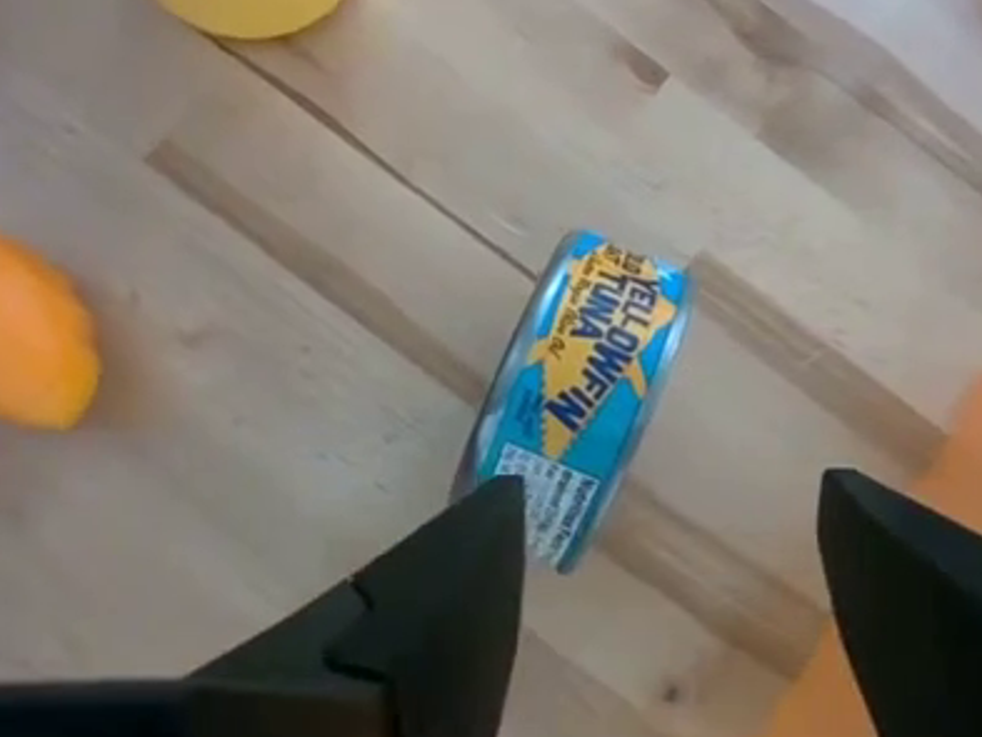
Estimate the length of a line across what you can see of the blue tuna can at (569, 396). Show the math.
Real span ~ 3.3 cm
Endpoints: (500, 367), (642, 428)
Span in pixels = sqrt((642 - 500)**2 + (428 - 367)**2) = 155 px
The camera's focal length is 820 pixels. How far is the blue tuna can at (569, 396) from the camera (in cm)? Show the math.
Distance from the camera = focal length * real span / span in pixels = 820 * 3.3 / 155 = 17.5 cm
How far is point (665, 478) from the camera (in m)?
0.259
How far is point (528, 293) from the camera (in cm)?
26.0
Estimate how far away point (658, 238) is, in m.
0.269
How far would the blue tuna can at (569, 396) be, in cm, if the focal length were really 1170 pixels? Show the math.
Distance from the camera = focal length * real span / span in pixels = 1170 * 3.3 / 155 = 24.9 cm
